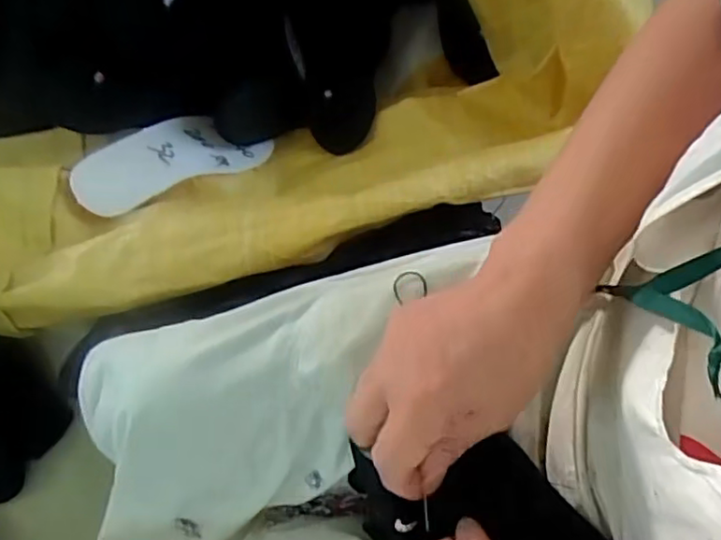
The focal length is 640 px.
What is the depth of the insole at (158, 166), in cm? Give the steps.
Edge pixels: (81, 207), (270, 140)
Real size ≈ 25.3 cm
Size in the image = √((270 − 81)² + (207 − 140)²) = 201 px
Depth = focal length × real size ÷ size in the image = 640 × 25.3 ÷ 201 = 80.6 cm
